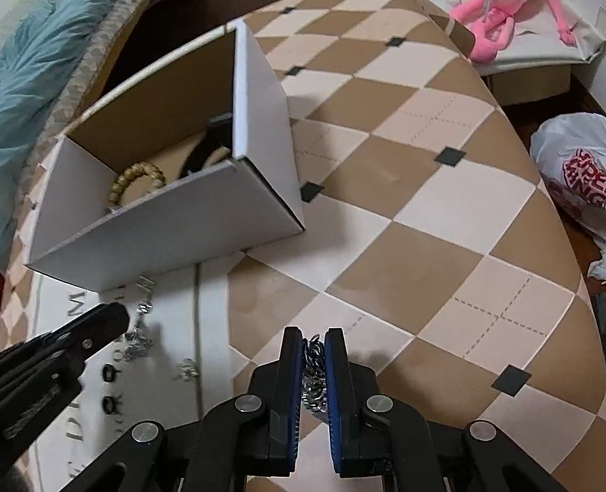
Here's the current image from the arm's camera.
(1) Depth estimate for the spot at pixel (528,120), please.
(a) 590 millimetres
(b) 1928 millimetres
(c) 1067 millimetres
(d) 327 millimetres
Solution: a
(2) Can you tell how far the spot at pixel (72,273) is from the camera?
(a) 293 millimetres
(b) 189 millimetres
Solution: b
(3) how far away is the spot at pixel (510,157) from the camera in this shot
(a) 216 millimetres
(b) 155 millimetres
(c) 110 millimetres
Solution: b
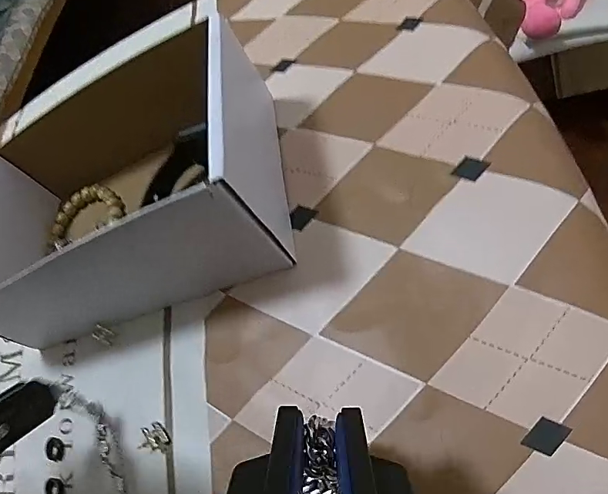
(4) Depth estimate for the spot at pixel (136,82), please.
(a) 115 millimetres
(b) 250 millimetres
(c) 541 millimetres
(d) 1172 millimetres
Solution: b
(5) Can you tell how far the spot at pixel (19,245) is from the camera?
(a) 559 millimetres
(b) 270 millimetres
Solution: b
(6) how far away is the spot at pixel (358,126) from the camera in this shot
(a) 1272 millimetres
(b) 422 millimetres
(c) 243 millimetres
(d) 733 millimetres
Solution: c
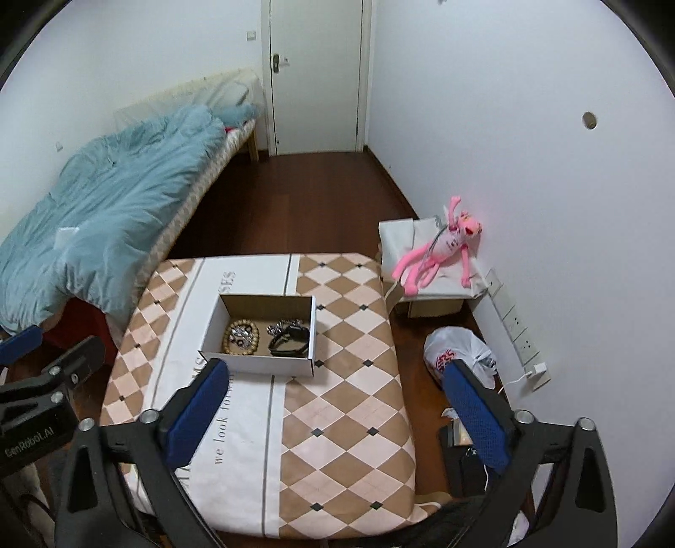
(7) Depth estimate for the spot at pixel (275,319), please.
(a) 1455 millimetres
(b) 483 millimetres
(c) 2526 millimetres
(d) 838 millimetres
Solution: b
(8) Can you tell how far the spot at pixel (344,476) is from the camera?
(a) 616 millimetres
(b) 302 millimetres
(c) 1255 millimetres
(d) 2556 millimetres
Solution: b
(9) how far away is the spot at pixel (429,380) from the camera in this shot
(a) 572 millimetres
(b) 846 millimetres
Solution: b
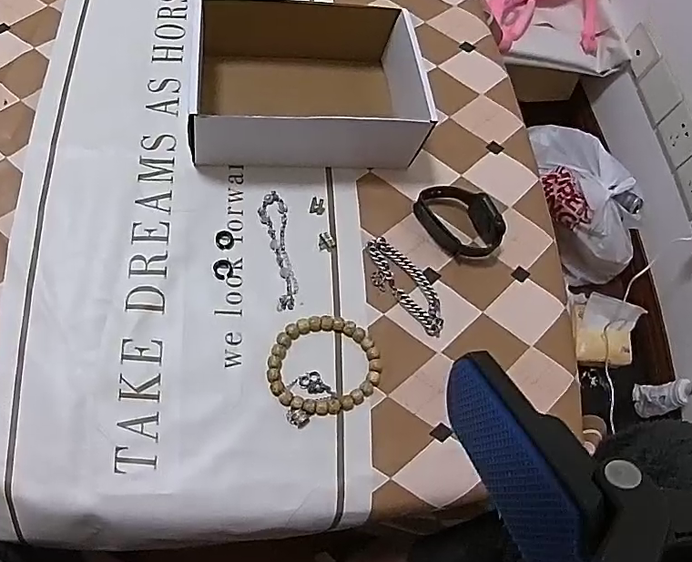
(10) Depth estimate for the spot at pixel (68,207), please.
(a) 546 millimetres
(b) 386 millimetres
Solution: b
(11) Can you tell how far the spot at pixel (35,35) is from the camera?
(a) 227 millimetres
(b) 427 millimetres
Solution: b
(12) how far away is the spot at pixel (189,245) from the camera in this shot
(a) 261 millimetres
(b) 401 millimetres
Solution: b
